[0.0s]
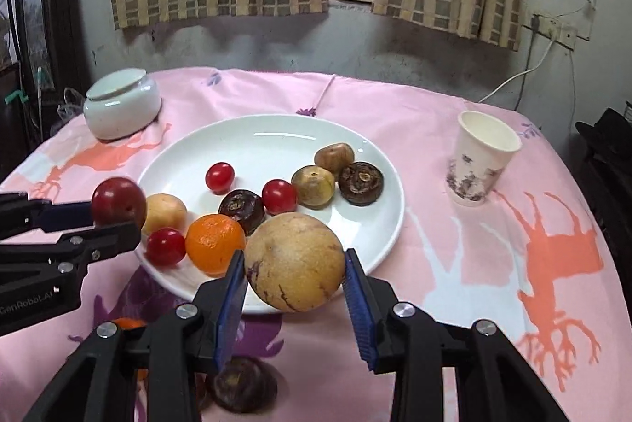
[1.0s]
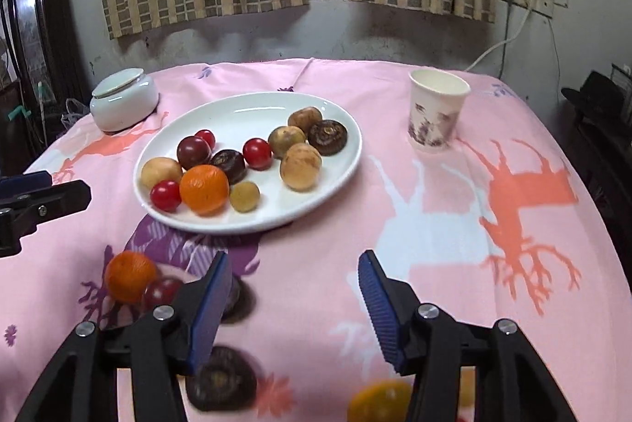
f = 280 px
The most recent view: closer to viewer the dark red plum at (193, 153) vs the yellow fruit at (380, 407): The yellow fruit.
